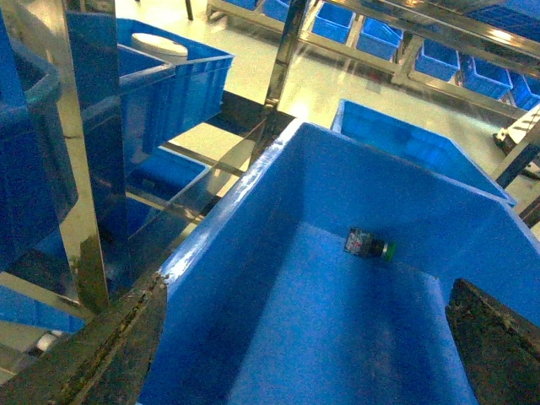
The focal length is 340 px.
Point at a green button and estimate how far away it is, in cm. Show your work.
Location: (370, 243)
Edges: (347, 238), (392, 254)
Apparent size = √((392 − 347)² + (254 − 238)²) = 48 px
Real size ≈ 8.0 cm
Distance = focal length × real size ÷ apparent size = 340 × 8.0 ÷ 48 = 56.7 cm
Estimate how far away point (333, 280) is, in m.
0.504
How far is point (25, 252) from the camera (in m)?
0.367
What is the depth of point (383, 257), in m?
0.569
